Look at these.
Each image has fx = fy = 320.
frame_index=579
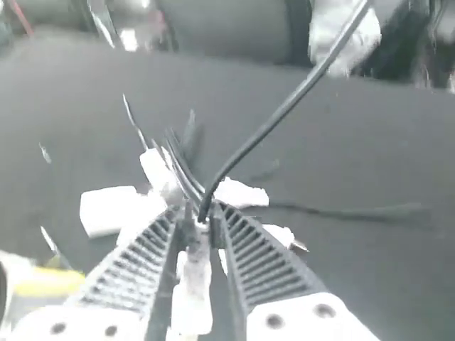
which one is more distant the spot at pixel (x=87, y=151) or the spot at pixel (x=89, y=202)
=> The spot at pixel (x=87, y=151).
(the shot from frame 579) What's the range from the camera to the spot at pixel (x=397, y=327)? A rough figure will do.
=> 21 cm.
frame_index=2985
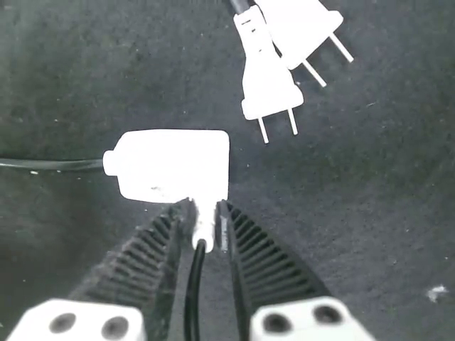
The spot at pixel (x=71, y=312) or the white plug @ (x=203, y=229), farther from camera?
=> The white plug @ (x=203, y=229).
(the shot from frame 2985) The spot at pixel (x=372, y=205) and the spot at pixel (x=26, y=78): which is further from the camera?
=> The spot at pixel (x=372, y=205).
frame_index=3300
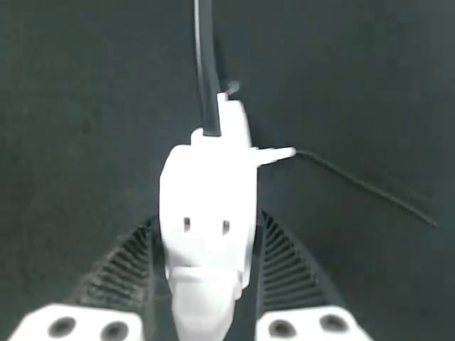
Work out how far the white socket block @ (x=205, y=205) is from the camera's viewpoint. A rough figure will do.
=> 11 cm.
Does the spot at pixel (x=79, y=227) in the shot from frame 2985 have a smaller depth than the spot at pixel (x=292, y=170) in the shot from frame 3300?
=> Yes.
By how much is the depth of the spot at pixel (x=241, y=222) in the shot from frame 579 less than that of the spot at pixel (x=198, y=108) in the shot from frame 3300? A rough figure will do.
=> 11 cm.
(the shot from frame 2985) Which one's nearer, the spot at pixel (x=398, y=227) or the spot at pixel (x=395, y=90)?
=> The spot at pixel (x=395, y=90).
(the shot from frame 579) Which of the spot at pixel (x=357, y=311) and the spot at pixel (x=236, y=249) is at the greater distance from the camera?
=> The spot at pixel (x=357, y=311).
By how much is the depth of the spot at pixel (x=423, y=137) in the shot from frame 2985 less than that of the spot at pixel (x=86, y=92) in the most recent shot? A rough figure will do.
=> 7 cm.
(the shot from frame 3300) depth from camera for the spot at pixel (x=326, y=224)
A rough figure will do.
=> 23 cm.
